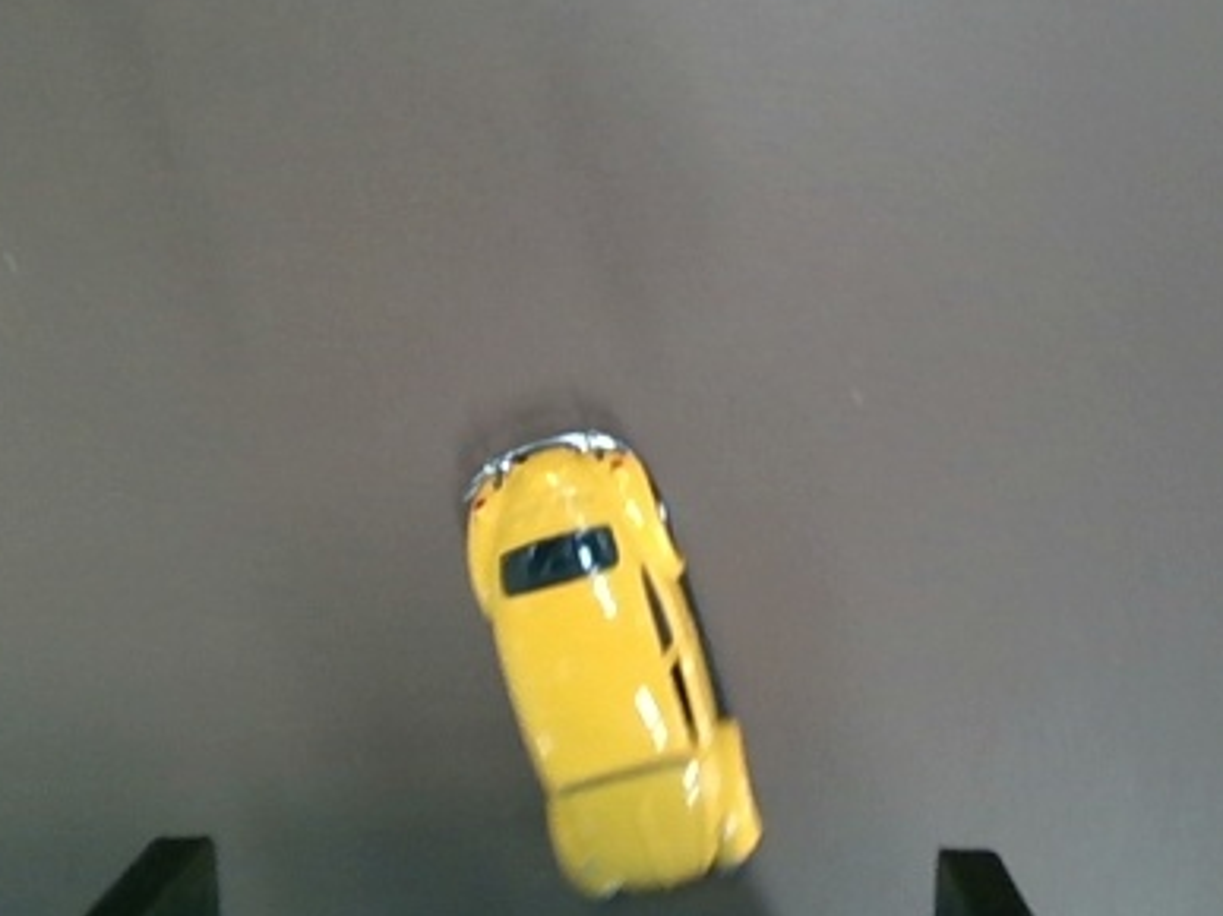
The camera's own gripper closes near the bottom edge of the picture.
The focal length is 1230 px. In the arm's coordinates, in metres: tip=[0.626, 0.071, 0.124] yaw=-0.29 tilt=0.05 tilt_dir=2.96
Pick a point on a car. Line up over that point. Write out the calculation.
Car: at (608, 671)
Spot straight below the gripper: (637, 651)
Error right in the picture ~ -0.006 m
Error up in the picture ~ -0.004 m
Picture right, in the arm's axes = (cos(yaw), sin(yaw)) = (cos(-0.29), sin(-0.29)) = (0.958, -0.286)
Picture up, in the arm's axes = (-sin(yaw), cos(yaw)) = (0.286, 0.958)
Move = error right * picture right + error up * picture up = -0.006 * (0.958, -0.286) + (-0.004) * (0.286, 0.958) = (-0.007, -0.002) m
Target = tip + move = (0.626, 0.071) + (-0.007, -0.002) = (0.619, 0.069) m
Distance to move = sqrt((-0.007)**2 + (-0.002)**2) = 0.007 m
Lined up before the move (within 0.02 m)? 0.007 < 0.02, so yes
